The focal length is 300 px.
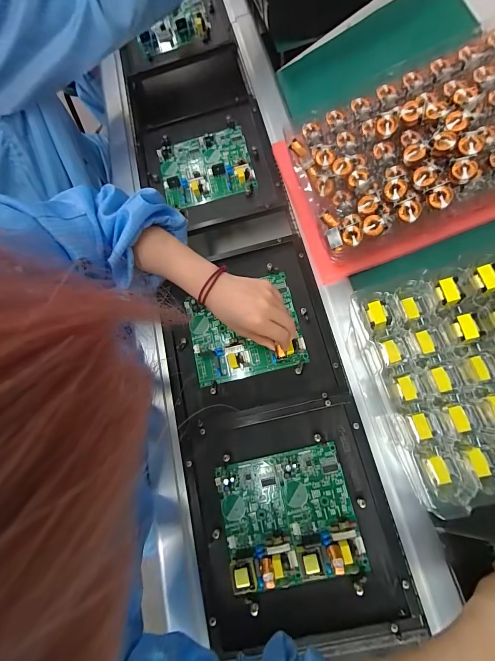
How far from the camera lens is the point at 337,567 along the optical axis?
31.8 centimetres

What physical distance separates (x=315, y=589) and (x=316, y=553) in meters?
0.04

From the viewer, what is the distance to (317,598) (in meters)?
0.33

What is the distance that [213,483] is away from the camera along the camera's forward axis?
37.4cm

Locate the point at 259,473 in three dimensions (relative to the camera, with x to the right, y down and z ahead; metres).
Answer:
(0.015, 0.176, 0.374)

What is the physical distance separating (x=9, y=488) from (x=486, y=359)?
0.52 metres

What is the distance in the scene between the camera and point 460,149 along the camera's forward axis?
32.4cm

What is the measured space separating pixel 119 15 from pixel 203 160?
0.655 feet

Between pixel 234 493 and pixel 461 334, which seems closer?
pixel 461 334

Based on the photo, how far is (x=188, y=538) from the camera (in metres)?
0.39

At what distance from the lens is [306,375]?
404 millimetres

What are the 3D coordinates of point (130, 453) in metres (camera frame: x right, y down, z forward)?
(-0.144, 0.151, 0.373)

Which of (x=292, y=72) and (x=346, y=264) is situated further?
(x=292, y=72)

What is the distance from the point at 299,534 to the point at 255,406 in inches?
6.00

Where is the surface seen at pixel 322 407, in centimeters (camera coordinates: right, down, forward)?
(9.4, 9.7, 38.3)

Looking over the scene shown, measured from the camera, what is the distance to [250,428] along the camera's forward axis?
39.0cm

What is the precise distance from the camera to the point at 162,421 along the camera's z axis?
0.42 metres

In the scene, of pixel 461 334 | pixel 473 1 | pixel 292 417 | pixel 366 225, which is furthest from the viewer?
pixel 473 1

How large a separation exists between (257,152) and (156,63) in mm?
284

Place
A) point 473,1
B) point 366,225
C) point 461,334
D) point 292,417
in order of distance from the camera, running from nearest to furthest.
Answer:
point 461,334 → point 366,225 → point 292,417 → point 473,1

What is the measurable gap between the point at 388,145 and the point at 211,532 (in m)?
0.50

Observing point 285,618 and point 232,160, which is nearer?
point 285,618

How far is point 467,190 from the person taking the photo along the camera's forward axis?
0.34 meters
